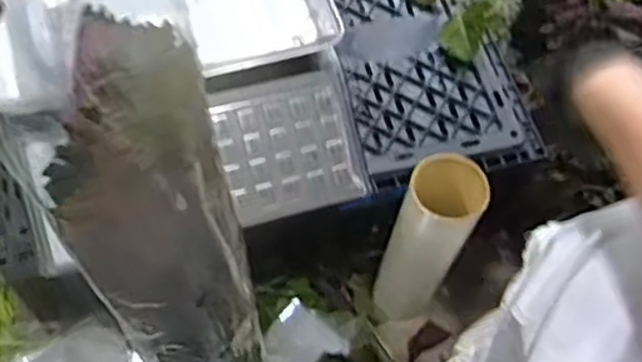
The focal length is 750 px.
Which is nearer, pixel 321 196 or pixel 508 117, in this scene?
pixel 321 196

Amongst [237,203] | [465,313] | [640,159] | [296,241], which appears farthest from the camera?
[465,313]

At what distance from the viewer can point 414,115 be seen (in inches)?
33.84

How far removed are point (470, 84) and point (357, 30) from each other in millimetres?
150

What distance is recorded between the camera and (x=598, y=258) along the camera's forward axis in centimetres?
53.6

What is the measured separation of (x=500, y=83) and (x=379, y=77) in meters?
0.145

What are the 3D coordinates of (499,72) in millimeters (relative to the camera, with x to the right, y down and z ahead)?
(213, -130, 903)

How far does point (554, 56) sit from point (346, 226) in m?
0.384

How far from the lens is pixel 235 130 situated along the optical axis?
2.392 ft

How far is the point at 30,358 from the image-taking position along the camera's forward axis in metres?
0.843

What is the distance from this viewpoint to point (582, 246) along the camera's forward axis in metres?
0.551

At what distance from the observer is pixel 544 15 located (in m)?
1.051

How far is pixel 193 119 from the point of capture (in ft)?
2.369

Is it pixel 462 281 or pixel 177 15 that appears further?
pixel 462 281

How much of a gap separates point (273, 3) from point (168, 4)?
106 mm

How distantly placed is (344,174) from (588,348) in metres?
0.300

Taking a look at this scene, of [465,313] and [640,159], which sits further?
[465,313]

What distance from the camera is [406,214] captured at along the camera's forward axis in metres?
0.771

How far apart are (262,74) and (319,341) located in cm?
33.4

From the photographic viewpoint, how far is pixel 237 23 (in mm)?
755

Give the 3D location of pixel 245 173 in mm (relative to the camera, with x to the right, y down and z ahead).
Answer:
(-75, -7, 731)

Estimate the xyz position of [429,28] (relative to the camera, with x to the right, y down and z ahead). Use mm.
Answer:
(132, -187, 924)

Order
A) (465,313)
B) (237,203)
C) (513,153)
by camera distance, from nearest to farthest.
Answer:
1. (237,203)
2. (513,153)
3. (465,313)
